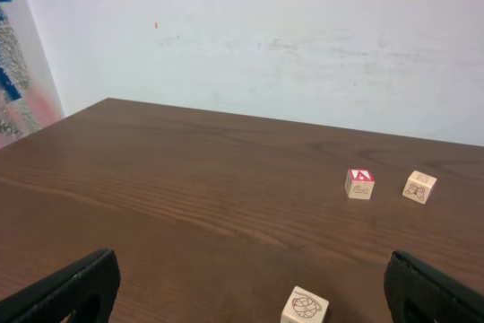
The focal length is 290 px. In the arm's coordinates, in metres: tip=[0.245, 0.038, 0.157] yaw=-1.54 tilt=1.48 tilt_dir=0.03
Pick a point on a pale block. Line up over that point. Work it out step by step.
Pale block: at (306, 306)
Going straight down, the gripper lands: below the image
Error right in the image ≈ 0.051 m
Error up in the image ≈ 0.076 m
Image right, in the arm's axes = (cos(yaw), sin(yaw)) = (cos(-1.54), sin(-1.54)) = (0.031, -1.000)
Image up, in the arm's axes = (-sin(yaw), cos(yaw)) = (1.000, 0.031)
Move = error right · image right + error up · image up = 0.051 · (0.031, -1.000) + 0.076 · (1.000, 0.031) = (0.078, -0.049) m
Target = tip + move = (0.245, 0.038) + (0.078, -0.049) = (0.323, -0.011) m
Distance to move = √(0.078² + (-0.049)²) = 0.092 m
Lined up to begin with (within 0.02 m)? 0.092 ≥ 0.02, so no
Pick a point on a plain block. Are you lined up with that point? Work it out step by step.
Plain block: at (419, 187)
Going straight down, the gripper lands: below the image
Error right in the image ≈ 0.234 m
Error up in the image ≈ 0.251 m
Image right, in the arm's axes = (cos(yaw), sin(yaw)) = (cos(-1.54), sin(-1.54)) = (0.031, -1.000)
Image up, in the arm's axes = (-sin(yaw), cos(yaw)) = (1.000, 0.031)
Move = error right · image right + error up · image up = 0.234 · (0.031, -1.000) + 0.251 · (1.000, 0.031) = (0.258, -0.226) m
Target = tip + move = (0.245, 0.038) + (0.258, -0.226) = (0.503, -0.188) m
Distance to move = √(0.258² + (-0.226)²) = 0.343 m
Lined up (within 0.02 m)? 0.343 ≥ 0.02, so no
